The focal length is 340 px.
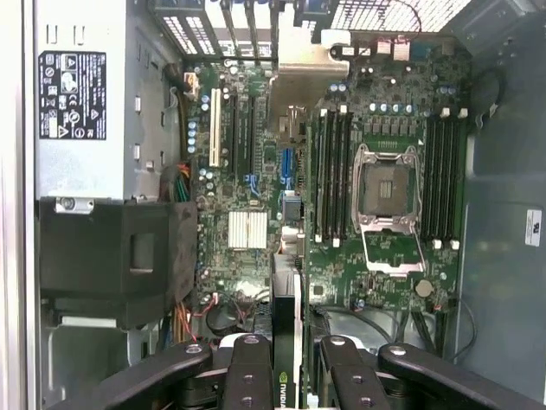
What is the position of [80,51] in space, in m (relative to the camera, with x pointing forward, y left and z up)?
(0.248, 0.141, 0.113)

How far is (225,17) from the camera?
297mm

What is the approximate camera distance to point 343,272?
401mm

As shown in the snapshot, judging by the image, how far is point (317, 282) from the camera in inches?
15.82

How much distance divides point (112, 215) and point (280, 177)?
0.196m

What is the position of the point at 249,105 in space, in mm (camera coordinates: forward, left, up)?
(392, 27, 115)

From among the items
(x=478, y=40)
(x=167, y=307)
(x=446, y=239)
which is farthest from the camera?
(x=446, y=239)

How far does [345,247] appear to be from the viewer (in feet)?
1.307

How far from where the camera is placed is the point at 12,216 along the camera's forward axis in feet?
1.372

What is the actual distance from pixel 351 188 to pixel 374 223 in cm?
4.7

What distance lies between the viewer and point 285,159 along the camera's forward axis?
39.1 centimetres

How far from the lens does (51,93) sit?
0.816ft

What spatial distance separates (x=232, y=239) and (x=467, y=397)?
12.95 inches

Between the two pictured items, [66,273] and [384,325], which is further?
[384,325]

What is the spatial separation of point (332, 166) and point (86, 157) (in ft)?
0.825

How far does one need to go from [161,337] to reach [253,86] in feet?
0.948

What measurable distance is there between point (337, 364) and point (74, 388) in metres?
0.315

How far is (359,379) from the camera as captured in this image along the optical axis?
0.083 metres

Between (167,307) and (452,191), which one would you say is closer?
(167,307)

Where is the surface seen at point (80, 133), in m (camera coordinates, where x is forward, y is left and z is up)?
(0.250, 0.142, 0.053)

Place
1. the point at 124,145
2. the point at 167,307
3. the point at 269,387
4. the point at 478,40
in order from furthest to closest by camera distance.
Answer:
the point at 478,40 > the point at 167,307 > the point at 124,145 > the point at 269,387

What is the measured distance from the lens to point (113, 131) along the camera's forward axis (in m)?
0.251

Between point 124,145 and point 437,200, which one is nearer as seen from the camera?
point 124,145
